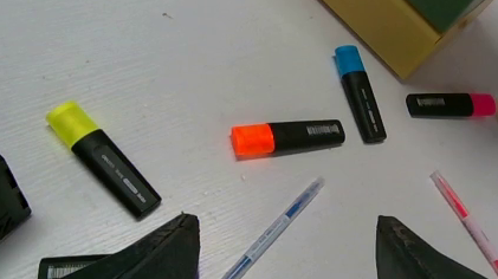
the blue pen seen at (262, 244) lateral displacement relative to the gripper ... left 2.7 cm
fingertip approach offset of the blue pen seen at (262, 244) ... 10.9 cm
